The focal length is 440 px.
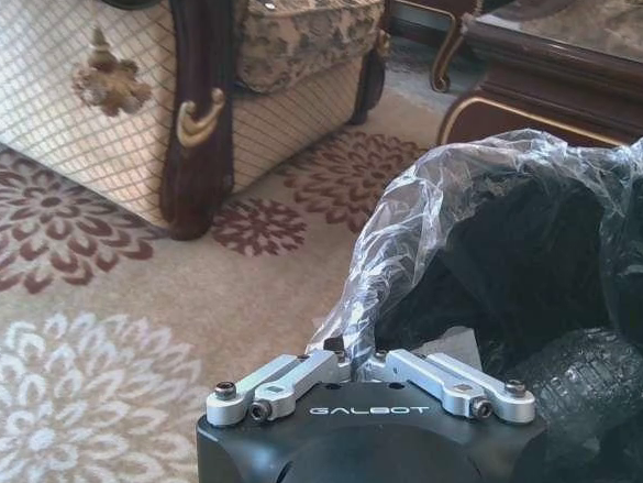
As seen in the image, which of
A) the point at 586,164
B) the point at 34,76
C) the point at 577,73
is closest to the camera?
the point at 586,164

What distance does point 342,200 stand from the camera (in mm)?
1131

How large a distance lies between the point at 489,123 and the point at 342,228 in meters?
0.456

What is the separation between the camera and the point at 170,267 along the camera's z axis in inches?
33.92

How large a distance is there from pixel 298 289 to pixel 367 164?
576mm

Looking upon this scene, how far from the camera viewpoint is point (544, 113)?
61.1cm

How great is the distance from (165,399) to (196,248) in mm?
352

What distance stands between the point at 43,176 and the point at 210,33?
1.997 ft

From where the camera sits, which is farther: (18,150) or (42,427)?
(18,150)

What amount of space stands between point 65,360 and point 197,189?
0.369 m

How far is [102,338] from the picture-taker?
717 millimetres

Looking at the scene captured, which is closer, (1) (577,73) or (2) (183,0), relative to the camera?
(1) (577,73)

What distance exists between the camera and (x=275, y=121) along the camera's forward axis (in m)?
1.023

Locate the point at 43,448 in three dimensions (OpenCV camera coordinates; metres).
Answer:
(-0.367, 0.273, 0.574)

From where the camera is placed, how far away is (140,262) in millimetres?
863

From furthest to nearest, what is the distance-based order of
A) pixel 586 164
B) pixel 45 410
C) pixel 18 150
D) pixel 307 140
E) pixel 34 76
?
1. pixel 307 140
2. pixel 18 150
3. pixel 34 76
4. pixel 45 410
5. pixel 586 164

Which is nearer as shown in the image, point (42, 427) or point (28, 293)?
point (42, 427)

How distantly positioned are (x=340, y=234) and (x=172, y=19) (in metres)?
0.549

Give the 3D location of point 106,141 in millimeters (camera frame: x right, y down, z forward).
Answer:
(-398, -185, 807)

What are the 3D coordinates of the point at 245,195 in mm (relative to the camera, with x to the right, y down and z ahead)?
(-189, -115, 1090)

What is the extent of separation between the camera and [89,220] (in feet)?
3.084

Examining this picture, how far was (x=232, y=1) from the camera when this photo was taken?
72.8cm

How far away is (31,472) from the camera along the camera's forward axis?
0.550 meters
